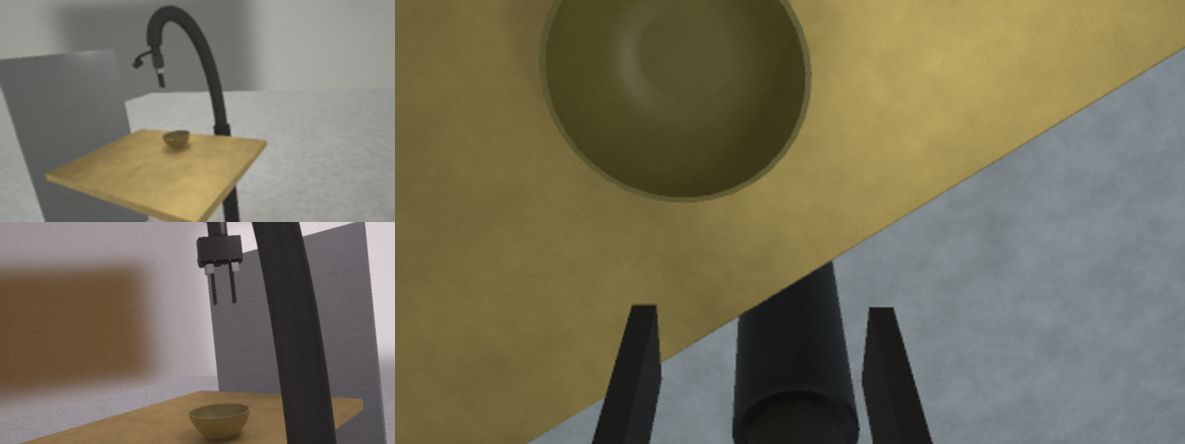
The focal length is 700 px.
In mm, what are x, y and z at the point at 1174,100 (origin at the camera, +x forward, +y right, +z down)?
(1122, 605, -191)

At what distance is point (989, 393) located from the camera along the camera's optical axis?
140.1 cm

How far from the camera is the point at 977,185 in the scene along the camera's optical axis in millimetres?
1181

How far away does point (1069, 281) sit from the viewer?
127.9 centimetres

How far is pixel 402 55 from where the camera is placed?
1.225 ft

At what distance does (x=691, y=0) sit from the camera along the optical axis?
36.1 centimetres

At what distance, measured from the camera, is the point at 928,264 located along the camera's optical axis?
1252mm

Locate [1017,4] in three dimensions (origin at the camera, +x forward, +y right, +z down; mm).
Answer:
(372, 119, -114)

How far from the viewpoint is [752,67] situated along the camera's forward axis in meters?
0.376

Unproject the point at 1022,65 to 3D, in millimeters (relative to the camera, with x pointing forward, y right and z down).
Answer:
(388, 127, -86)

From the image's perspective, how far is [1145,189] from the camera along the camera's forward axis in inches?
47.04

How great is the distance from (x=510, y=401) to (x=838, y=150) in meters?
0.297

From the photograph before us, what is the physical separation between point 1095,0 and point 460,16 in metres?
0.334

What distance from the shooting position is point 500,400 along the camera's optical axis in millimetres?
490
